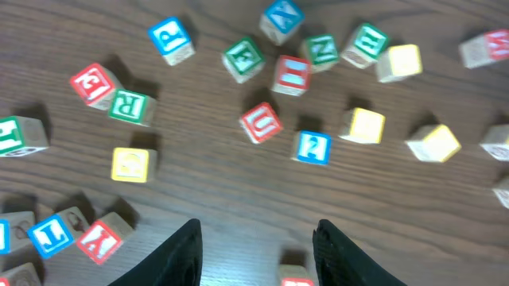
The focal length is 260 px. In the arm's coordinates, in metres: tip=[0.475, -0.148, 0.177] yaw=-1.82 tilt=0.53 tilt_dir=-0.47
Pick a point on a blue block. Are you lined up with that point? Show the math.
Blue block: pixel (50, 235)
Where the gripper would land: (233, 184)
Offset right in the picture ≈ -0.164 m
Offset up in the picture ≈ -0.042 m
Picture right, in the arm's axes = (cos(yaw), sin(yaw)) = (cos(-1.82), sin(-1.82)) = (-0.247, -0.969)
Picture up, in the arm's axes = (-sin(yaw), cos(yaw)) = (0.969, -0.247)
Move = offset right × picture right + offset up × picture up = -0.164 × (-0.247, -0.969) + (-0.042) × (0.969, -0.247) = (0.000, 0.169) m
Goal = tip + move = (0.475, -0.148) + (0.000, 0.169) = (0.475, 0.021) m
Distance to move = √(0.000² + 0.169²) = 0.169 m
Lined up (within 0.02 m)? 0.169 ≥ 0.02, so no
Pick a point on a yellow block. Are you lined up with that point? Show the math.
Yellow block: pixel (130, 168)
Where the gripper would land: (233, 184)
Offset right in the picture ≈ -0.097 m
Offset up in the picture ≈ 0.019 m
Picture right, in the arm's axes = (cos(yaw), sin(yaw)) = (cos(-1.82), sin(-1.82)) = (-0.247, -0.969)
Picture up, in the arm's axes = (-sin(yaw), cos(yaw)) = (0.969, -0.247)
Move = offset right × picture right + offset up × picture up = -0.097 × (-0.247, -0.969) + 0.019 × (0.969, -0.247) = (0.042, 0.089) m
Goal = tip + move = (0.475, -0.148) + (0.042, 0.089) = (0.517, -0.059) m
Distance to move = √(0.042² + 0.089²) = 0.098 m
Lined up (within 0.02 m)? 0.098 ≥ 0.02, so no
